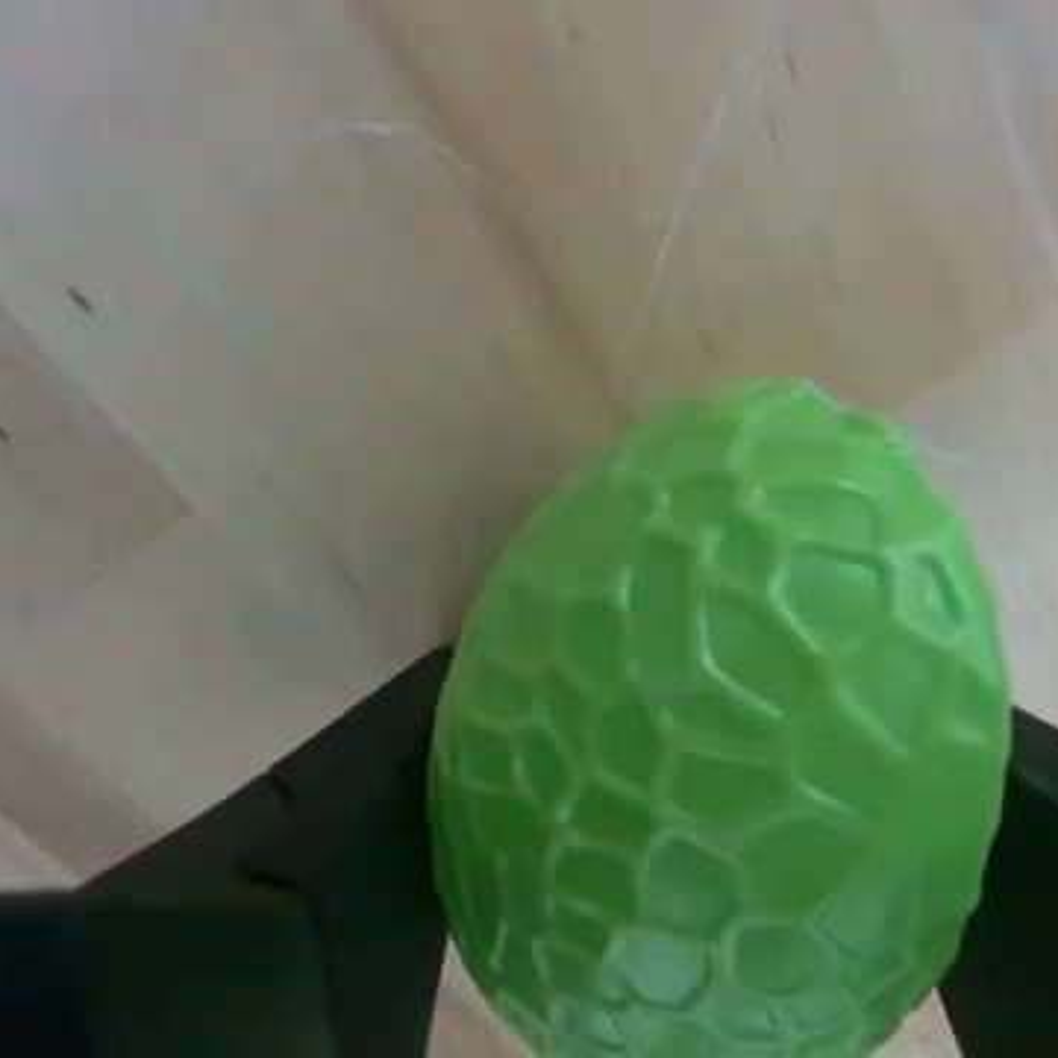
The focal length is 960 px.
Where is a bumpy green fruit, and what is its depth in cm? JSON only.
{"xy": [721, 721], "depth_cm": 6.9}
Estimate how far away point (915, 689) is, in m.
0.070
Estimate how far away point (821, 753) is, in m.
0.068
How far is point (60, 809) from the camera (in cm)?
11.6
